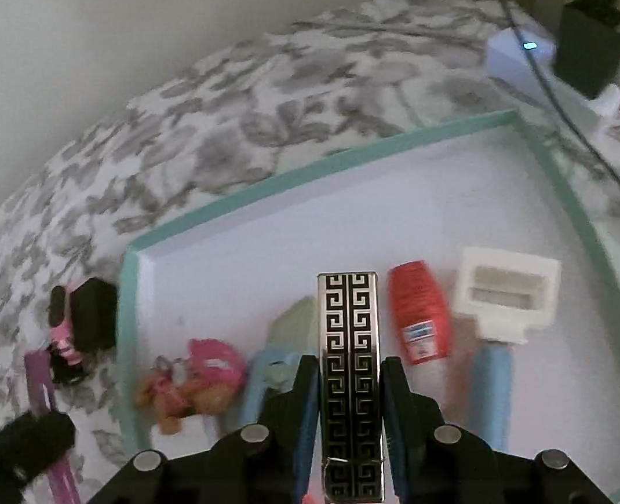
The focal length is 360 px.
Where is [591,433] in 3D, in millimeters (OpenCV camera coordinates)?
(143, 93, 122)

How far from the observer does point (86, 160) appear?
1.308 ft

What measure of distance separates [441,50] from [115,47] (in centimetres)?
41.6

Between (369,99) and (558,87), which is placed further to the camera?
(369,99)

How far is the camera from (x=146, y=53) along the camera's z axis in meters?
0.400

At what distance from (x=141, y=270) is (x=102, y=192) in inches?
6.34

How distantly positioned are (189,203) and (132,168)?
121 millimetres

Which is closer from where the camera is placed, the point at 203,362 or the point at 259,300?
the point at 203,362

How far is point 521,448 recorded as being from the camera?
136 millimetres

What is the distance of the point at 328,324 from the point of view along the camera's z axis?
11.1 centimetres

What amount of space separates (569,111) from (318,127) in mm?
194

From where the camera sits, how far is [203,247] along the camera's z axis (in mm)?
254

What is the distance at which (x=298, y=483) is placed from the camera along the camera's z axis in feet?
0.216

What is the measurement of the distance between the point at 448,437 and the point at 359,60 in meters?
0.316

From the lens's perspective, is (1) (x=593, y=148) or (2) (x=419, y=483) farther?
(1) (x=593, y=148)

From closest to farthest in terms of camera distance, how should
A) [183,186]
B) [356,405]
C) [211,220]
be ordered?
[356,405]
[211,220]
[183,186]

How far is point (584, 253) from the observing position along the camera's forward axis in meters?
0.155

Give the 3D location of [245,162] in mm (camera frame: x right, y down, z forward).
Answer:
(-53, -72, 280)

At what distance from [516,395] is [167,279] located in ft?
0.796

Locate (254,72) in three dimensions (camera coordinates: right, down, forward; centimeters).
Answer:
(-6.1, -18.8, 33.9)

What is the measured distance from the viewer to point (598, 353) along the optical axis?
0.451 ft

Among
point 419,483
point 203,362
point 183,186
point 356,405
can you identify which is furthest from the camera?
point 183,186

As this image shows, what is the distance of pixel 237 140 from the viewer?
0.288m
